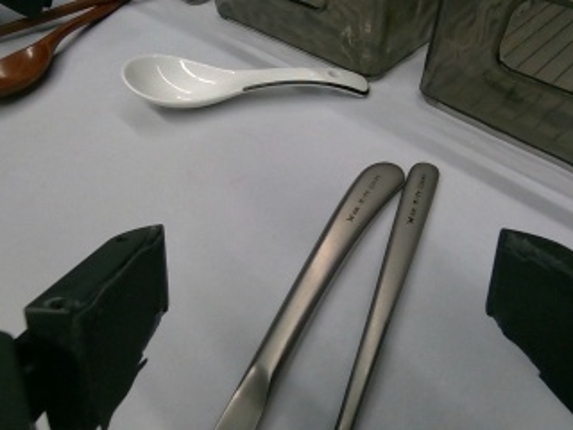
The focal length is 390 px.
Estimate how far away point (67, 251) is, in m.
0.166
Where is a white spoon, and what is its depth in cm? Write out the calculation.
Pixel: (172, 81)
Edge pixels: (124, 81), (366, 81)
Span in the image = 366 - 124 = 242 px
Physical span ≈ 13.1 cm
Distance = focal length × physical span / span in the image = 390 × 13.1 / 242 = 21.1 cm
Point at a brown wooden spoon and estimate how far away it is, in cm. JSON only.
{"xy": [15, 72], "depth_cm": 24.3}
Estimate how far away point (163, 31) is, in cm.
28.5
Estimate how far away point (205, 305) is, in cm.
14.4
